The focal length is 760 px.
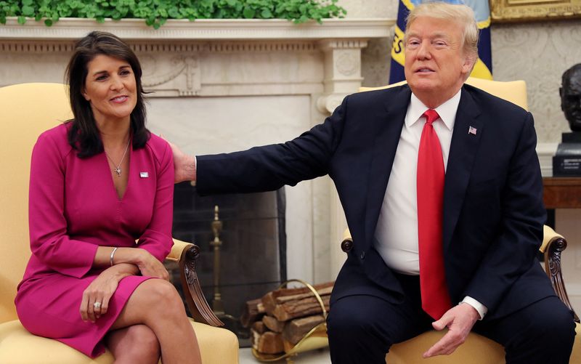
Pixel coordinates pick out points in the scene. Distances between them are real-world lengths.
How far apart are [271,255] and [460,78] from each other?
2197mm

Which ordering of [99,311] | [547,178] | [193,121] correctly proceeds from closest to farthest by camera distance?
[99,311], [547,178], [193,121]

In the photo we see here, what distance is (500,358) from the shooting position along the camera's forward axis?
2.15m

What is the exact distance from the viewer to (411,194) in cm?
226

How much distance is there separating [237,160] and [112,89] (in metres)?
0.43

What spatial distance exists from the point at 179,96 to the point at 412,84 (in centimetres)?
214

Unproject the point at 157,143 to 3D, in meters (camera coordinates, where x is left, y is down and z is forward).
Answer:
(0.41, -0.12, 2.37)

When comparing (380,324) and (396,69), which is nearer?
(380,324)

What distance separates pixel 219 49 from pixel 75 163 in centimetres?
205

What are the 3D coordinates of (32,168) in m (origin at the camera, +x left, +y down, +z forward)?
(0.74, -0.04, 2.20)

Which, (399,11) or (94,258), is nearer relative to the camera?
(94,258)

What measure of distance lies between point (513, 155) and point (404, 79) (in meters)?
1.77

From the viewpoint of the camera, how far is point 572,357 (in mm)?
2170

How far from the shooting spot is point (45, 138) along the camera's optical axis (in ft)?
7.25

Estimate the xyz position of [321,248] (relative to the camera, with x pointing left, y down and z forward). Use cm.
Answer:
(-18, 38, 441)

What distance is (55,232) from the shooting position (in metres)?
2.16

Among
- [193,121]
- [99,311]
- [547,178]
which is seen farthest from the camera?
[193,121]

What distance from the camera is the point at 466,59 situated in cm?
230

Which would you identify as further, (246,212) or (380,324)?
(246,212)

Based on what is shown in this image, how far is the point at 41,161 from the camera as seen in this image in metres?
2.18

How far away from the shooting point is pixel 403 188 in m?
2.27

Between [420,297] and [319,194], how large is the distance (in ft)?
7.04

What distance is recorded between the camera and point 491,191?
223 centimetres
